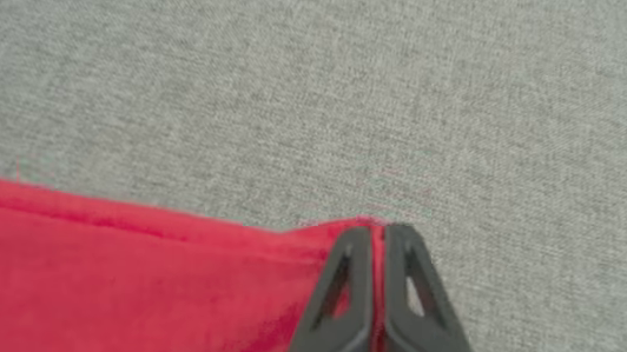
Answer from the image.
Say which is nearer to the lens: the spot at pixel (340, 350) or the spot at pixel (266, 62).
the spot at pixel (340, 350)
Give me the range from the camera to the spot at pixel (6, 123). Roughly is fine. Say it as you would aloud.
six inches
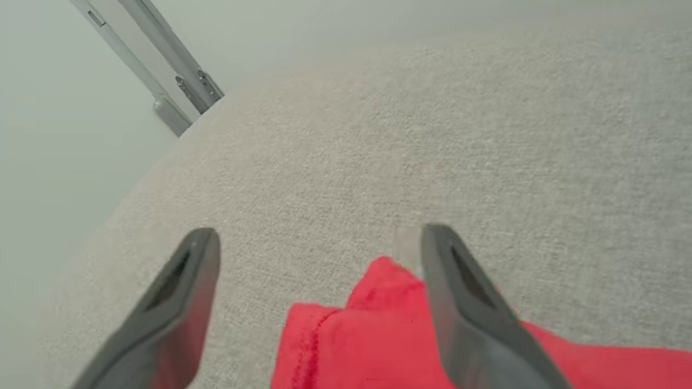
Say which is nearer to the lens: the spot at pixel (368, 349) or the spot at pixel (600, 54).
the spot at pixel (368, 349)
Give me the range from the camera to the spot at pixel (152, 15). Roughly is fine. Say it as you would aloud.
forty-one inches
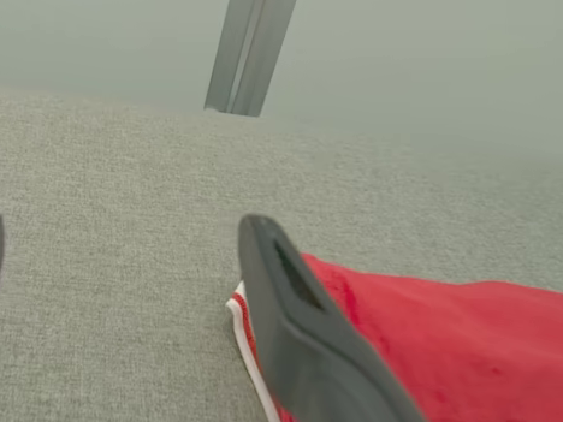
Say which is nearer to the lens: the spot at pixel (141, 37) or the spot at pixel (469, 374).
the spot at pixel (469, 374)
Give me the range from the camera to the spot at pixel (158, 7). Roughly is fine. Say it as you would aloud.
twenty-eight inches
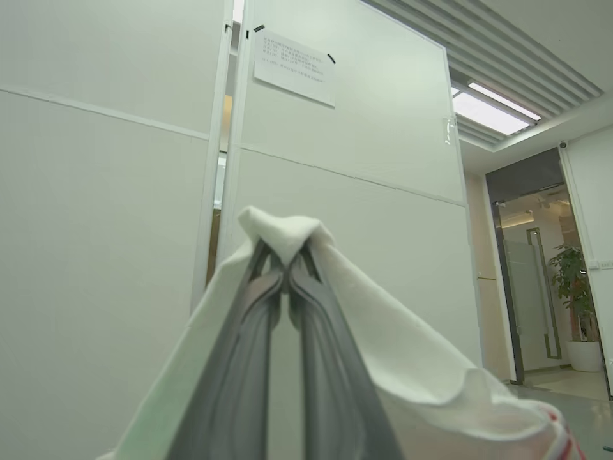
Say which is nearer to the lens: the potted plant located at (571, 275) or the paper notice located at (294, 68).
the paper notice
Give me the range from the camera to the spot at pixel (548, 121). Roughly is fine. Say it as you would aloud.
one hundred twenty-seven inches
